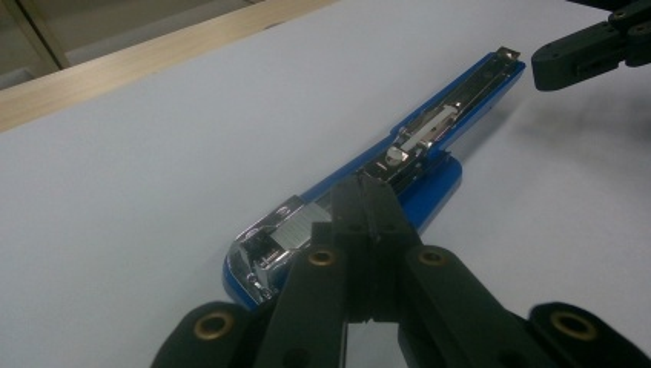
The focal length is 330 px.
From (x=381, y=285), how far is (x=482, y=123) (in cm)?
18.7

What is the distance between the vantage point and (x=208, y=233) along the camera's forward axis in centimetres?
16.5

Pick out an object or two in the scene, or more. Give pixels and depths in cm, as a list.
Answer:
- stapler (429, 141): 16.6 cm

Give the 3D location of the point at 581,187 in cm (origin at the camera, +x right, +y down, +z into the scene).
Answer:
(14.7, 0.2, 19.0)

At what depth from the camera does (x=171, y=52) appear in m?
0.326

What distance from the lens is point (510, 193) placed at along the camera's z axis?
18.6cm

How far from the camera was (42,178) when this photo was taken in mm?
186

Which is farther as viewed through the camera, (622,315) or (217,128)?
(217,128)

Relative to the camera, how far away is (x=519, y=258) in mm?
160

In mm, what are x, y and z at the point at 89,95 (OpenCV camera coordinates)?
(-197, -74, 275)

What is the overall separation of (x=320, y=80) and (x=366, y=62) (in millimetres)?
47

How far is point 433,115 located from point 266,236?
114 millimetres

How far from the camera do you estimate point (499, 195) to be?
0.607 feet

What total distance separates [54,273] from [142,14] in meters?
1.387

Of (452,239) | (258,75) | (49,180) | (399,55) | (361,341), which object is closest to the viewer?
(361,341)

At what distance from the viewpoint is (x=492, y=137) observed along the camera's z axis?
217 millimetres

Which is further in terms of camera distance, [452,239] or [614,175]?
[614,175]

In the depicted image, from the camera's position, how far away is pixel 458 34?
1.028 ft
